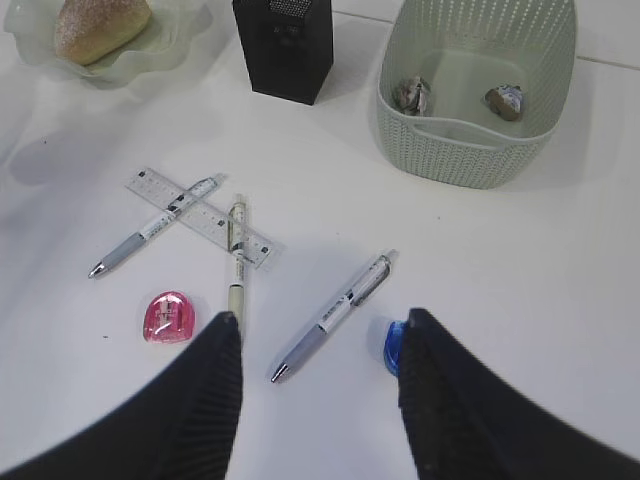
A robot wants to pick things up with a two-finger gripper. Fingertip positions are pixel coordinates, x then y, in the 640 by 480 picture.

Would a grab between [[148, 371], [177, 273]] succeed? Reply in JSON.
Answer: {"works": true}

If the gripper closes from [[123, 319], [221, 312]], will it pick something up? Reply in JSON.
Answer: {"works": true}

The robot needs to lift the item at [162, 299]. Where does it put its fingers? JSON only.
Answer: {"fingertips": [[138, 351], [200, 294]]}

